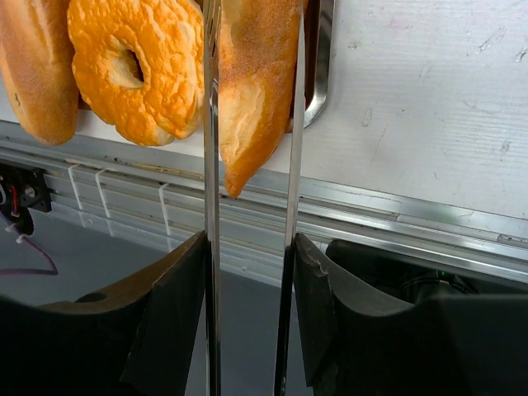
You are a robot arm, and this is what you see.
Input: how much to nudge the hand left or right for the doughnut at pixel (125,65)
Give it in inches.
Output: 4.4in to the left
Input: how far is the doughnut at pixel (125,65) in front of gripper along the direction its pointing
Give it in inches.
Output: 7.1in
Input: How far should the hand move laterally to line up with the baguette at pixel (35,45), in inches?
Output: 7.5in to the left
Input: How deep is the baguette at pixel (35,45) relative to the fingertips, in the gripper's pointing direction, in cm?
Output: 19.5cm
